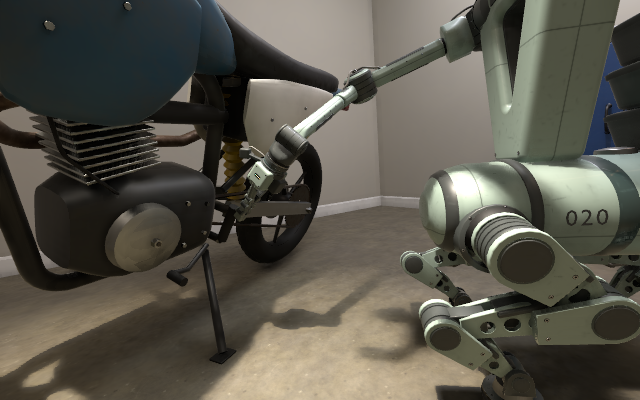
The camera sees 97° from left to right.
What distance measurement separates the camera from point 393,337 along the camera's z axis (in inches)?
27.96

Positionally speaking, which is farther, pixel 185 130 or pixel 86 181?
pixel 185 130

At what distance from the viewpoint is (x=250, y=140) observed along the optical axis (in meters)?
0.813

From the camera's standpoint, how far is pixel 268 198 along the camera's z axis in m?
1.362

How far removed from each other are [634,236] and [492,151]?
5.980ft

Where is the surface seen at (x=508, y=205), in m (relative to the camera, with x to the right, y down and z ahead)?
(0.315, 0.009, 0.475)

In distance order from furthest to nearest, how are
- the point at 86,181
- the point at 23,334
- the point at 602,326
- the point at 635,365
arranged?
the point at 23,334
the point at 635,365
the point at 86,181
the point at 602,326

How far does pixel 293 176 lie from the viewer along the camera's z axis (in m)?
2.376

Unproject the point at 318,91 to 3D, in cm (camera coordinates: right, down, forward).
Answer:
(-0.6, -40.2, 105.4)

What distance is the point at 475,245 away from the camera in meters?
0.462

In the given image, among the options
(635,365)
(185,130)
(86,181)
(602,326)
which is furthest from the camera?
(185,130)

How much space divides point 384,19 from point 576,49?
268.4 cm

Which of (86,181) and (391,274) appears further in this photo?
(391,274)

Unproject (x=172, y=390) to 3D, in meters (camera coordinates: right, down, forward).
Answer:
(-0.303, 0.391, 0.584)

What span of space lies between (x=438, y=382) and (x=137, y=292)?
1.094m

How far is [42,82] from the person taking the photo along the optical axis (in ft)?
1.209

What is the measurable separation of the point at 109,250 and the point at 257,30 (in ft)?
6.884

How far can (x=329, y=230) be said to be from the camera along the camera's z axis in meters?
1.968

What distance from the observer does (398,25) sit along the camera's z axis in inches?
101.28

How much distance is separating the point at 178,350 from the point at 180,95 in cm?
165.0

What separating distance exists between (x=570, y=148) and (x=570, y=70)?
0.434 feet

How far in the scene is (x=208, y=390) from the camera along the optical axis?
1.894ft

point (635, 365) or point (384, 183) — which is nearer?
point (635, 365)
